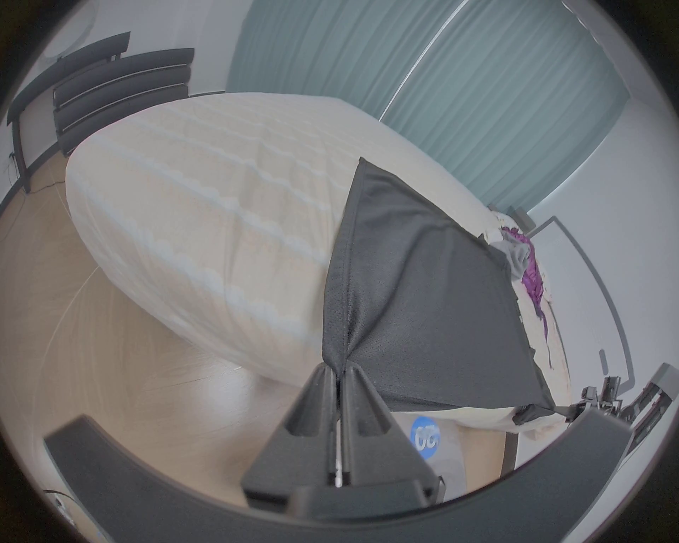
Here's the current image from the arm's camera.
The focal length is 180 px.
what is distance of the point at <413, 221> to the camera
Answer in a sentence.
From the viewpoint of this photo, the point at <413, 221> is 0.293m away.

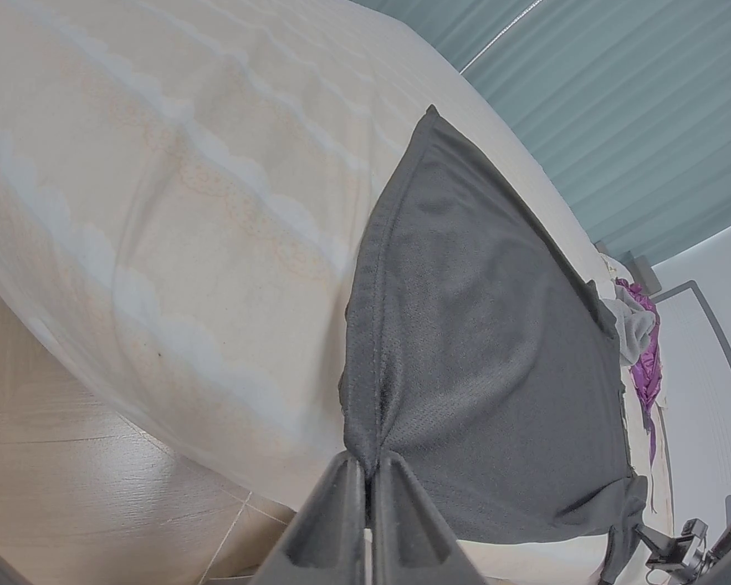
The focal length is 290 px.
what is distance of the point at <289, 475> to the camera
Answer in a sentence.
From the viewpoint of this photo, the point at <289, 475> is 0.115m away.

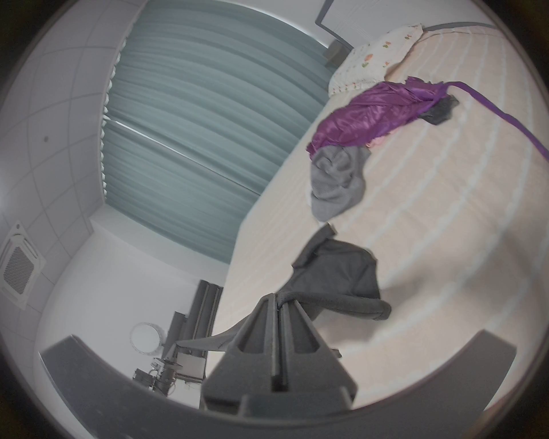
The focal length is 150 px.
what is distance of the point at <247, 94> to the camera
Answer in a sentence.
From the viewpoint of this photo, the point at <247, 94> is 1.114m away.

